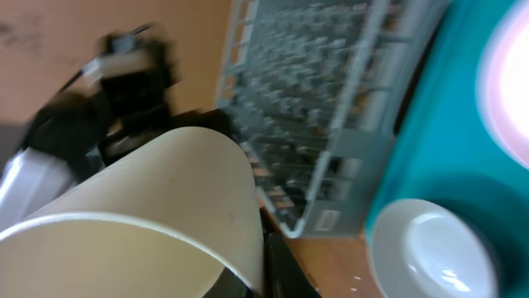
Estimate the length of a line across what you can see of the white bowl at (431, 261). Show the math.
Physical size: about 10.7 cm
Edge pixels: (371, 248), (484, 248)
Size in pixels = 484 - 371 = 113 px
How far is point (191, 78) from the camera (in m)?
0.843
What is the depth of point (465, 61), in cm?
27.0
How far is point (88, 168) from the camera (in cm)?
22.0
